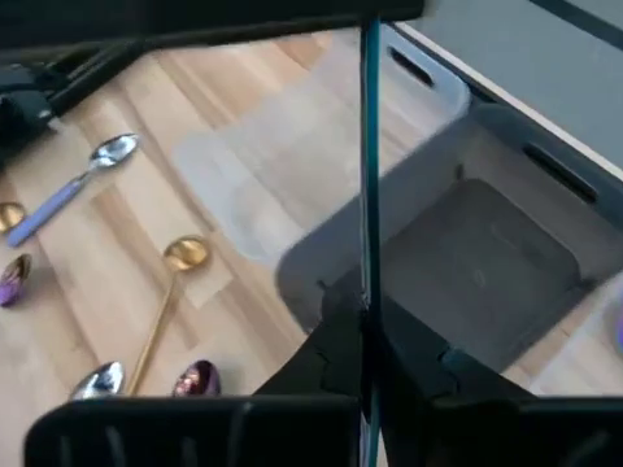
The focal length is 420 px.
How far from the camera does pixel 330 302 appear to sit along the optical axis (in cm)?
33.5

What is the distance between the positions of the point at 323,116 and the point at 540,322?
26.0cm

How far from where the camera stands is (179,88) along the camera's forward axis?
0.469m

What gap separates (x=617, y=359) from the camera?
0.898 ft

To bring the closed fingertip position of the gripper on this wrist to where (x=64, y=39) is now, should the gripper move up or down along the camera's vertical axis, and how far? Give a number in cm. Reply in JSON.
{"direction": "up", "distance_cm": 4.7}

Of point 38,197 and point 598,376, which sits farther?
point 38,197

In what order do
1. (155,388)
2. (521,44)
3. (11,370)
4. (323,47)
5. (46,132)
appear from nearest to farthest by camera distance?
(155,388) → (11,370) → (323,47) → (46,132) → (521,44)

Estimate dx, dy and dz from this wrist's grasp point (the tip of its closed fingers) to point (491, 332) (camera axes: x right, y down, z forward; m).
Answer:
(0.115, 0.053, 0.190)

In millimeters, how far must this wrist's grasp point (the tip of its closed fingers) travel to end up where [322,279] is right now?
218

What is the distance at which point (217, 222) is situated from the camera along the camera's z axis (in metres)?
0.391

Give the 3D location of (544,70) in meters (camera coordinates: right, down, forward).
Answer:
(0.749, -0.524, 1.319)

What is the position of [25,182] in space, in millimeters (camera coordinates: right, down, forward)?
(-311, -56, 469)

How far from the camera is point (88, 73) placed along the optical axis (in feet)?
1.607

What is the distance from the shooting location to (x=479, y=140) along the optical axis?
307 millimetres

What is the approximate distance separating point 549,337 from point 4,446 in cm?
43.8

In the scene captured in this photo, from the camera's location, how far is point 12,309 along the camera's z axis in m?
0.407

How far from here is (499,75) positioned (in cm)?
134.8

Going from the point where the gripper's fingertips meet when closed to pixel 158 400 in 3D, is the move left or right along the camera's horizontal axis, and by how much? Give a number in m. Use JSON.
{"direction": "left", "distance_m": 0.028}

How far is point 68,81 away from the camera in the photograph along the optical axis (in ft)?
1.613

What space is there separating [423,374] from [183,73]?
19.13 inches

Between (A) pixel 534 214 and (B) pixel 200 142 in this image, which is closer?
(A) pixel 534 214

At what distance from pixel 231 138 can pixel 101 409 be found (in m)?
0.409

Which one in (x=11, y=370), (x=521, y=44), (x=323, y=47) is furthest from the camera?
(x=521, y=44)

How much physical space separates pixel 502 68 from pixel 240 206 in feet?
4.252

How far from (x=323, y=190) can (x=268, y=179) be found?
2.19 inches

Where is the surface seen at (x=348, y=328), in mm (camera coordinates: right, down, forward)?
(7, 19, 82)

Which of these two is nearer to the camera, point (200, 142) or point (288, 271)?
point (288, 271)
